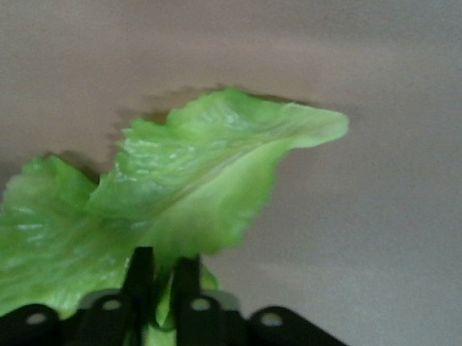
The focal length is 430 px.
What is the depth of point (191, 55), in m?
0.135
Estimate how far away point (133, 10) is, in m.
0.129
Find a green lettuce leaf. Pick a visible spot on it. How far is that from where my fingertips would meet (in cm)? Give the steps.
Where the fingertips would meet: pixel (168, 275), depth ≈ 16.4 cm
Green lettuce leaf: pixel (187, 184), depth ≈ 14.8 cm
Ahead = object depth - fingertip depth = 14.8 - 16.4 = -1.6 cm
Right of the fingertips ≈ 0.8 cm
Down from the fingertips ≈ -3.7 cm
Distance = √(ahead² + right² + down²) = √((-1.6)² + 0.8² + (-3.7)²) = 4.1 cm
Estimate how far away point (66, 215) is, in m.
0.155
